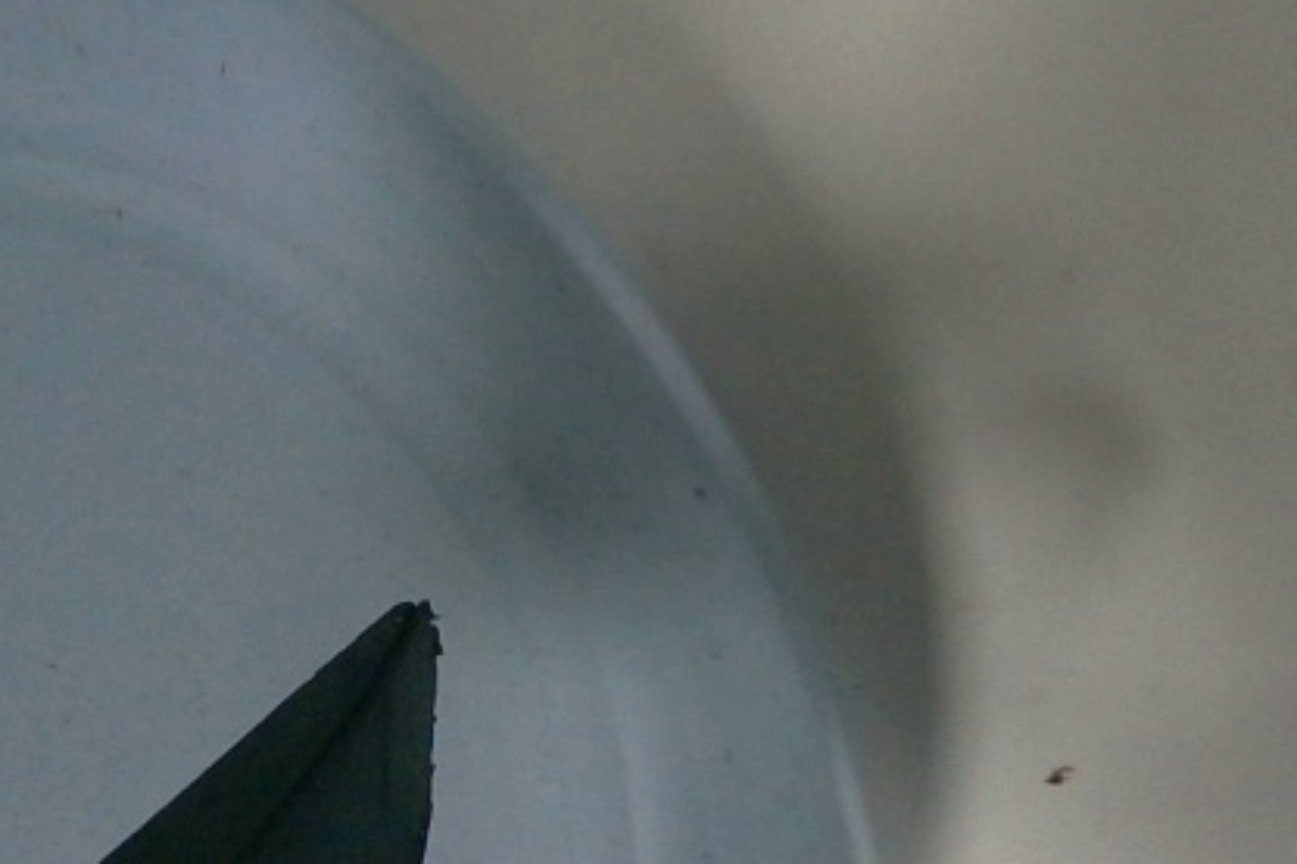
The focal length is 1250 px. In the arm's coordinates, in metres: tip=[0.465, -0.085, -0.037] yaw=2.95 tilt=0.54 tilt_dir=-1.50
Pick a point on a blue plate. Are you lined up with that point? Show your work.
Blue plate: at (166, 503)
Where the gripper would land: (910, 538)
Gap right in the picture ≈ -0.083 m
Gap up in the picture ≈ 0.001 m
Picture right, in the arm's axes = (cos(yaw), sin(yaw)) = (cos(2.95), sin(2.95)) = (-0.982, 0.190)
Picture up, in the arm's axes = (-sin(yaw), cos(yaw)) = (-0.190, -0.982)
Move = gap right · picture right + gap up · picture up = -0.083 · (-0.982, 0.190) + 0.001 · (-0.190, -0.982) = (0.081, -0.017) m
Target = tip + move = (0.465, -0.085) + (0.081, -0.017) = (0.546, -0.102) m
Distance to move = √(0.081² + (-0.017)²) = 0.083 m
Lined up (within 0.02 m)? 0.083 ≥ 0.02, so no
